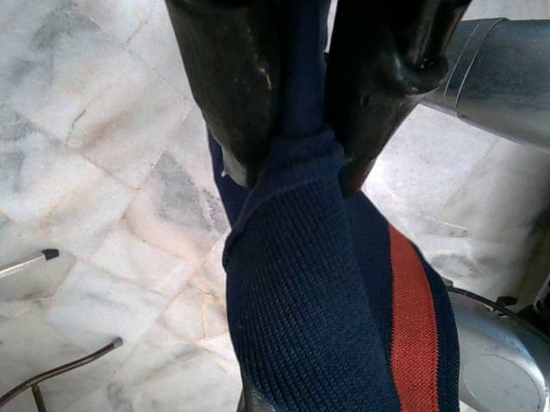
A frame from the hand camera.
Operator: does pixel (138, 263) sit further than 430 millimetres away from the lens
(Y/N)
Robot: Y
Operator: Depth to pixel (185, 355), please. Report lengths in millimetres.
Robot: 1128 millimetres
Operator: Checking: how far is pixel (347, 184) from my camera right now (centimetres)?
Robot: 9 centimetres
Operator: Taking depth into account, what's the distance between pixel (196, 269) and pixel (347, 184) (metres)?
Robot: 0.96 metres
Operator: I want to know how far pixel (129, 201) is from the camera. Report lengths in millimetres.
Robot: 879 millimetres
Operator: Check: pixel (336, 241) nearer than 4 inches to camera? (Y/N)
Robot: Y
